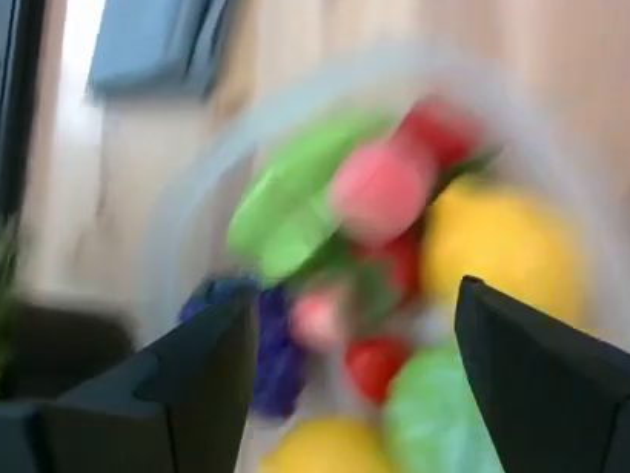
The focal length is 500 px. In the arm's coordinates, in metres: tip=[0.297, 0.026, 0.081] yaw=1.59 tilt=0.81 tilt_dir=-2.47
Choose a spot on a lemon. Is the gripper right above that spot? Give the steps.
Lemon: pixel (498, 240)
Spot straight below the gripper: (472, 322)
Error right in the image ≈ 0.021 m
Error up in the image ≈ 0.020 m
Image right, in the arm's axes = (cos(yaw), sin(yaw)) = (cos(1.59), sin(1.59)) = (-0.019, 1.000)
Image up, in the arm's axes = (-sin(yaw), cos(yaw)) = (-1.000, -0.019)
Move = error right · image right + error up · image up = 0.021 · (-0.019, 1.000) + 0.020 · (-1.000, -0.019) = (-0.020, 0.021) m
Goal = tip + move = (0.297, 0.026) + (-0.020, 0.021) = (0.277, 0.047) m
Distance to move = √((-0.020)² + 0.021²) = 0.029 m
Lined up (within 0.02 m)? 0.029 ≥ 0.02, so no
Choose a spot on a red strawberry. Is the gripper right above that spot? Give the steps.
Red strawberry: pixel (441, 126)
Spot straight below the gripper: (472, 322)
Error right in the image ≈ 0.006 m, ignoring height (the point only appears left of the landing spot because of the viewpoint)
Error up in the image ≈ 0.062 m
Image right, in the arm's axes = (cos(yaw), sin(yaw)) = (cos(1.59), sin(1.59)) = (-0.019, 1.000)
Image up, in the arm's axes = (-sin(yaw), cos(yaw)) = (-1.000, -0.019)
Move = error right · image right + error up · image up = 0.006 · (-0.019, 1.000) + 0.062 · (-1.000, -0.019) = (-0.062, 0.005) m
Goal = tip + move = (0.297, 0.026) + (-0.062, 0.005) = (0.235, 0.031) m
Distance to move = √((-0.062)² + 0.005²) = 0.062 m
Lined up (within 0.02 m)? 0.062 ≥ 0.02, so no
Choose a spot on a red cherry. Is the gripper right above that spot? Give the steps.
Red cherry: pixel (375, 357)
Spot straight below the gripper: (472, 322)
Error right in the image ≈ -0.027 m
Error up in the image ≈ -0.012 m
Image right, in the arm's axes = (cos(yaw), sin(yaw)) = (cos(1.59), sin(1.59)) = (-0.019, 1.000)
Image up, in the arm's axes = (-sin(yaw), cos(yaw)) = (-1.000, -0.019)
Move = error right · image right + error up · image up = -0.027 · (-0.019, 1.000) + (-0.012) · (-1.000, -0.019) = (0.013, -0.027) m
Goal = tip + move = (0.297, 0.026) + (0.013, -0.027) = (0.310, -0.001) m
Distance to move = √(0.013² + (-0.027)²) = 0.030 m
Lined up (within 0.02 m)? 0.030 ≥ 0.02, so no
